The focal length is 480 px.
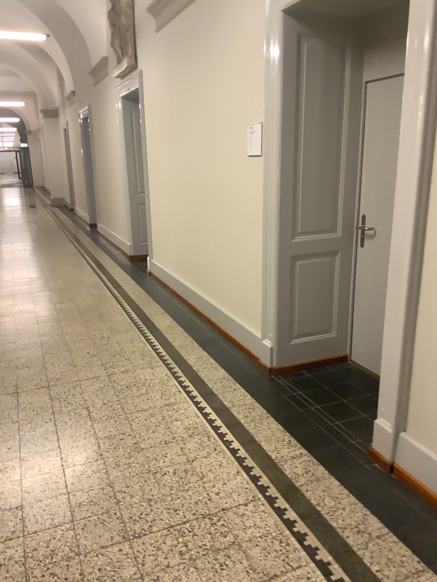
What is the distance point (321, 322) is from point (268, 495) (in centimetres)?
161

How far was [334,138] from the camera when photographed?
3.22 m

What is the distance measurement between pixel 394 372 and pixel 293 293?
47.7 inches

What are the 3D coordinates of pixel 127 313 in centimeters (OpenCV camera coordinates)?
(-89, 29, 476)

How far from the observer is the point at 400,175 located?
2084 millimetres

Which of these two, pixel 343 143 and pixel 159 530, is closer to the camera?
pixel 159 530

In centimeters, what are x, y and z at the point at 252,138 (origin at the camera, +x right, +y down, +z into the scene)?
(25, -103, 341)

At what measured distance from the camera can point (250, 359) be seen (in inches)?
146

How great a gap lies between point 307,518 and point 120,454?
1.01 m

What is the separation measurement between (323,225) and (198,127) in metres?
1.70

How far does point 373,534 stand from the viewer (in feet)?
6.48

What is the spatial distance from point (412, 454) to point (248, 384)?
1.30 meters

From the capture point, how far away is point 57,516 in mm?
2104

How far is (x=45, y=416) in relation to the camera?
115 inches

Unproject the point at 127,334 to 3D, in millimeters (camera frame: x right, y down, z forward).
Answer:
(-792, 436, 4238)

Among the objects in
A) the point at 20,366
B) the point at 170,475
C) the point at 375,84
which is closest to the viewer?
the point at 170,475

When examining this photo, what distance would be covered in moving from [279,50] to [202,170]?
1.58m

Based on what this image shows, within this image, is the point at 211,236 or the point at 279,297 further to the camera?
the point at 211,236

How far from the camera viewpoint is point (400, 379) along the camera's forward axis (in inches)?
89.6

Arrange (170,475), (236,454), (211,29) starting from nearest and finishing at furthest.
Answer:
(170,475)
(236,454)
(211,29)

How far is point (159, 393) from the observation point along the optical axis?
10.5ft

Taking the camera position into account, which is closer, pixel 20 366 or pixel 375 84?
pixel 375 84

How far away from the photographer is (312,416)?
2.89 m
